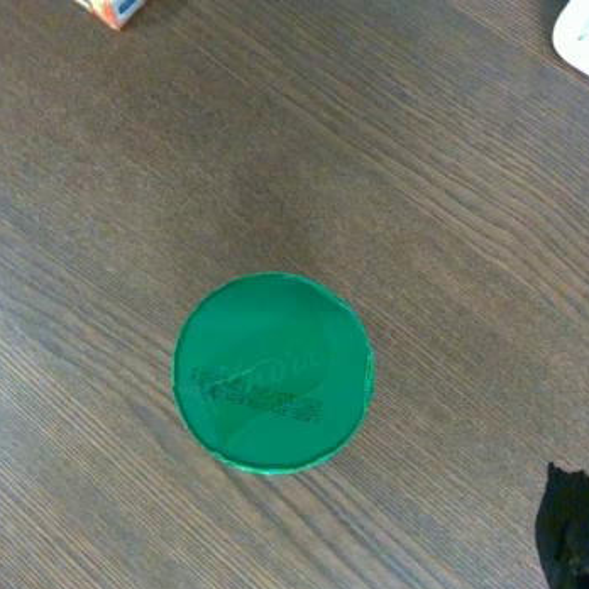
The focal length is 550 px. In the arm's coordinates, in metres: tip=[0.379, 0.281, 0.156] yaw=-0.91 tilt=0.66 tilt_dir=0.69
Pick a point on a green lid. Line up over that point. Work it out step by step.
Green lid: pixel (273, 356)
Where the gripper would land: (256, 472)
Gap right in the image ≈ 0.005 m
Gap up in the image ≈ 0.036 m
Image right, in the arm's axes = (cos(yaw), sin(yaw)) = (cos(-0.91), sin(-0.91)) = (0.614, -0.790)
Image up, in the arm's axes = (-sin(yaw), cos(yaw)) = (0.790, 0.614)
Move = gap right * image right + gap up * image up = 0.005 * (0.614, -0.790) + 0.036 * (0.790, 0.614) = (0.032, 0.018) m
New position = tip + move = (0.379, 0.281) + (0.032, 0.018) = (0.411, 0.299) m
Length of the move = sqrt(0.032^2 + 0.018^2) = 0.037 m
Already lined up (within 0.02 m)? 0.037 >= 0.02, so no
